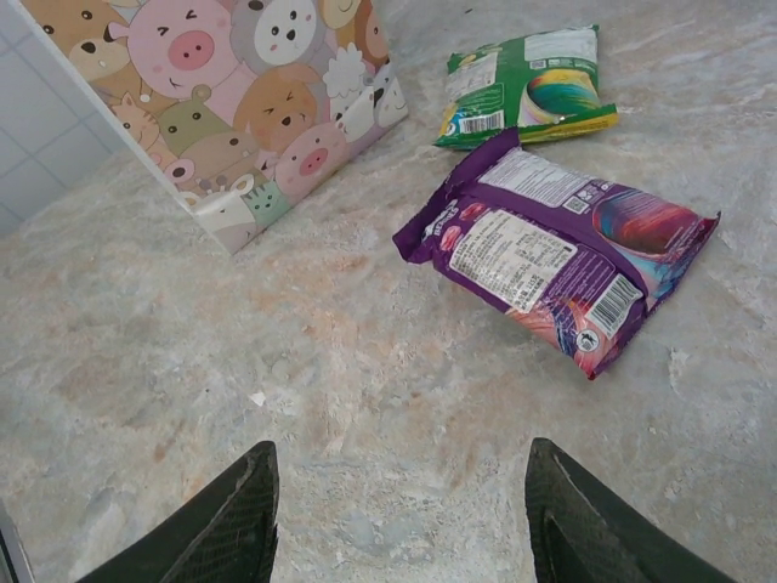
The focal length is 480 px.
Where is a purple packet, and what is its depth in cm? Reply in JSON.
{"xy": [571, 252], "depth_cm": 26.2}
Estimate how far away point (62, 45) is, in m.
0.249
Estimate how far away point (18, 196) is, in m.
0.570
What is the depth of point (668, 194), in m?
0.309
